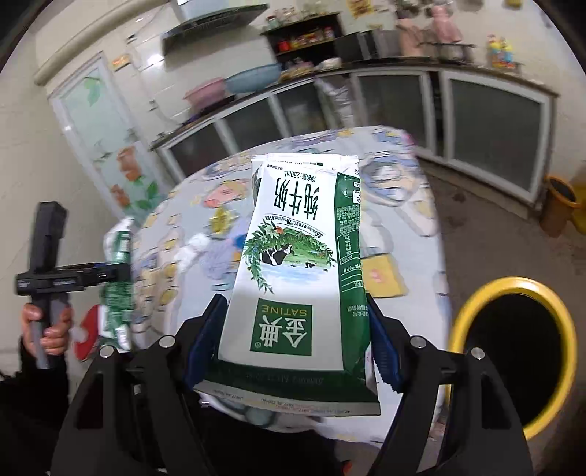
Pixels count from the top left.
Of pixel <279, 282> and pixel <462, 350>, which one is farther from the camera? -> Pixel <462, 350>
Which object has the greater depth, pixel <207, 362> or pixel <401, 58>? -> Pixel <401, 58>
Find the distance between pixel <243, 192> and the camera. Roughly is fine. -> 23 inches
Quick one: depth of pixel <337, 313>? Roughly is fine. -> 4 inches
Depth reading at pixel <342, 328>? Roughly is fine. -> 4 inches
